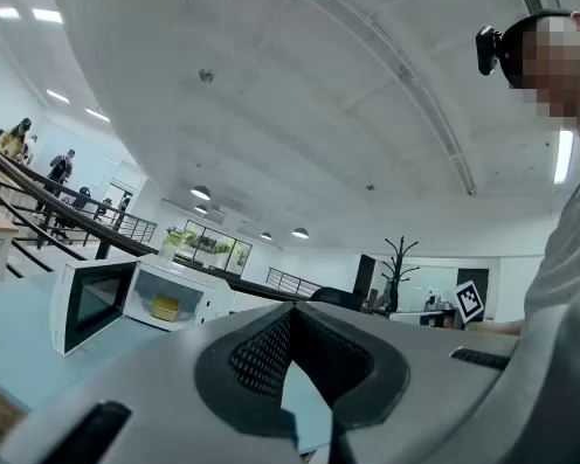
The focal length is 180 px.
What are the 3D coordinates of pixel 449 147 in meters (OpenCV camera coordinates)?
(2.461, -1.243, 1.962)

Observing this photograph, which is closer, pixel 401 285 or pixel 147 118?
pixel 147 118

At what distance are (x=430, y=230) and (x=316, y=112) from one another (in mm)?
3630

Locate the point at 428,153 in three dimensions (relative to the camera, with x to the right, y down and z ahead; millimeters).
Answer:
(2380, -1300, 2374)

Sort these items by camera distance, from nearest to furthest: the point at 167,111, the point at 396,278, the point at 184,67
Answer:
the point at 396,278, the point at 184,67, the point at 167,111

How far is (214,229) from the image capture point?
7553mm

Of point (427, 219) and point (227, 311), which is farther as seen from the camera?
point (427, 219)

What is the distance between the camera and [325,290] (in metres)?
1.05

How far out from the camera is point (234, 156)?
425.1 cm

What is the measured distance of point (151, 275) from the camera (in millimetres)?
768

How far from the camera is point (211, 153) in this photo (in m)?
4.35

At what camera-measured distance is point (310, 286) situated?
6.08 m

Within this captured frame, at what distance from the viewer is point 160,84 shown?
1.96 metres

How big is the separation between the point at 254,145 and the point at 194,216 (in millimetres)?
5005

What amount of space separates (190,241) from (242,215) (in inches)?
100.36

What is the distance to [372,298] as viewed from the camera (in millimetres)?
3975

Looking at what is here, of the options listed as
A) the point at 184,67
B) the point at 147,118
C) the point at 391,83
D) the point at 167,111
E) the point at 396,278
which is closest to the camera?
the point at 396,278

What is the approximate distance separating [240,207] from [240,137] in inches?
150.00

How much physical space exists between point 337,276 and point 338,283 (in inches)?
9.43

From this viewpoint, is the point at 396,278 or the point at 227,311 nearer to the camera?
the point at 227,311

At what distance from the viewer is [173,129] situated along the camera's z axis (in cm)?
337.2

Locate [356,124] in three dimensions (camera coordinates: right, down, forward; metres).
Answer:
(1.093, -1.759, 2.489)

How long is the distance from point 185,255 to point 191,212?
74.21 inches
